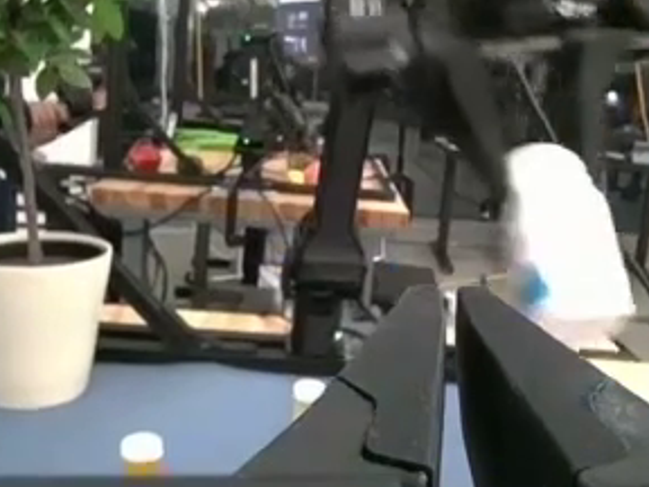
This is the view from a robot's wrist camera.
How big is the white bottle near (566, 262) along its longest side? Use centimetres. Digits only.
Answer: 9.3
Could a parallel gripper set to 3 centimeters close around the white bottle near (566, 262)? (yes/no)
Answer: no
Depth estimate for the white cap near (140, 449), please. Use centimetres. Digits only.
Answer: 50.2
